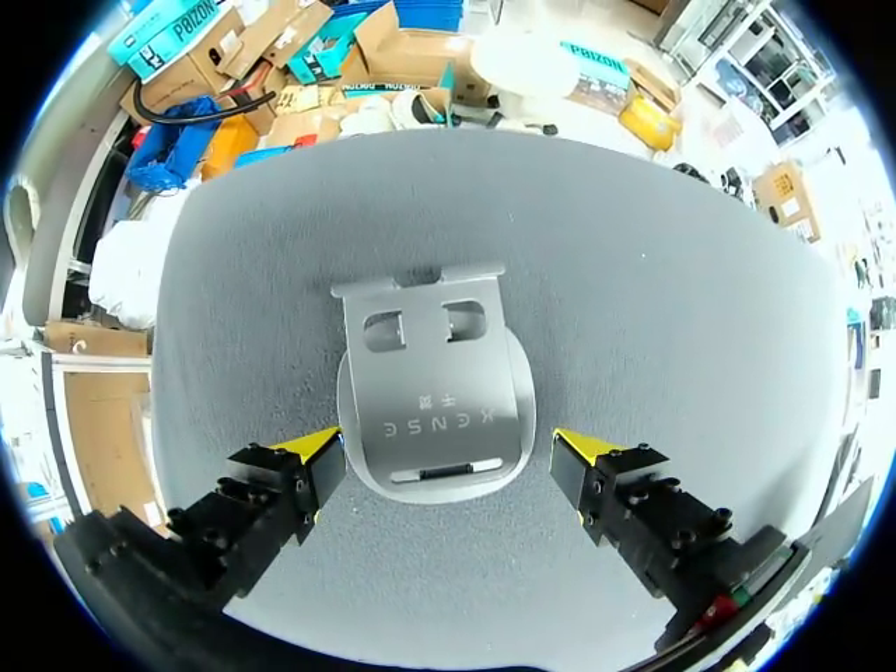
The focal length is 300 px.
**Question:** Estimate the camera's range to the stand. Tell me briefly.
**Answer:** Looking through the camera, the stand is about 4.0 inches away.

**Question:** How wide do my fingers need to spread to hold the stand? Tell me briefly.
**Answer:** A grasp on the stand requires a jaw opening of about 3.3 inches.

